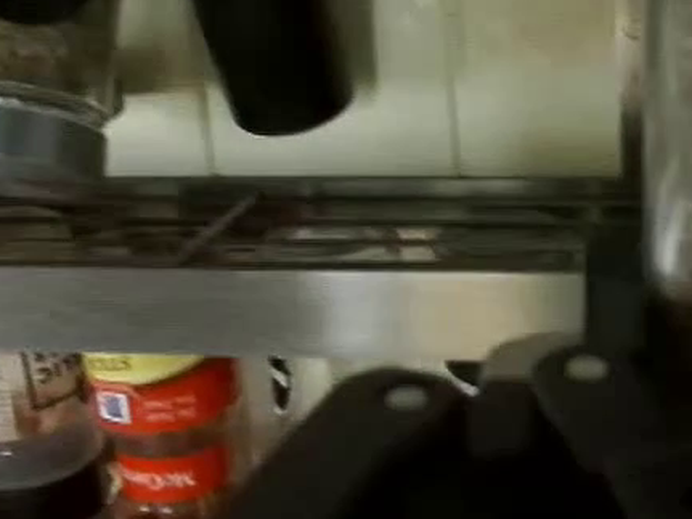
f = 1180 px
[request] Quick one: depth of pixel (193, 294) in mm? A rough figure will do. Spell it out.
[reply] three hundred twenty millimetres
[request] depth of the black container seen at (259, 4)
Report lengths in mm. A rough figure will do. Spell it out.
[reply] three hundred thirty millimetres
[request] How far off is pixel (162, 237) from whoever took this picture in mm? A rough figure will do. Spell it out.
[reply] three hundred seventy-two millimetres
